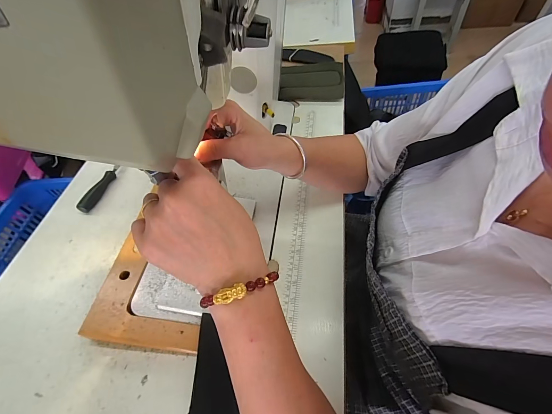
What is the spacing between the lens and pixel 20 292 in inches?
17.13

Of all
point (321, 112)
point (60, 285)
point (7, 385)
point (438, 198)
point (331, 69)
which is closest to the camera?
point (438, 198)

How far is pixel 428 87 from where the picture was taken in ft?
3.106

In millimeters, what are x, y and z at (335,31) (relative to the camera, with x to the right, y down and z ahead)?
(191, -562, 892)

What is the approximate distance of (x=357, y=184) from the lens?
0.459 meters

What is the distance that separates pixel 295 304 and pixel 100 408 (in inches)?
10.50

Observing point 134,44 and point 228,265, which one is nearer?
point 134,44

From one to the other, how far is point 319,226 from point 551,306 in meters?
0.310

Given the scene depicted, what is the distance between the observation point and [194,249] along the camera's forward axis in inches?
8.17

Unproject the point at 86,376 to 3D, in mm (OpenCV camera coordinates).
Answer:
(-243, 217, 357)

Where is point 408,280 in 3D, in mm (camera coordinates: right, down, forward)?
(125, 69, 263)

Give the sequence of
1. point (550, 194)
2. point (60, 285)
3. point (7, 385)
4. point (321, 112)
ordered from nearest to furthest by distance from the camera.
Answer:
point (550, 194)
point (7, 385)
point (60, 285)
point (321, 112)

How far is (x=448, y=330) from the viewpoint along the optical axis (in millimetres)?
216

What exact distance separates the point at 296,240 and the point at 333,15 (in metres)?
0.887

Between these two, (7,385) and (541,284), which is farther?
(7,385)

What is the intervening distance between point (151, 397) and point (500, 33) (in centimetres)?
297.7

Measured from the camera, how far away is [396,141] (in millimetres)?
377

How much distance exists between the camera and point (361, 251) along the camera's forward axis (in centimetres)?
59.1

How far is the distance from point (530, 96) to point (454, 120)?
0.219ft

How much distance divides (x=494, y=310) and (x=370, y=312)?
383 millimetres

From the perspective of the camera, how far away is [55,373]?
1.184ft

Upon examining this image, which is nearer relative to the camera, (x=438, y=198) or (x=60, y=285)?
(x=438, y=198)

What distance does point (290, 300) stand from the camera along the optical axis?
1.283 feet
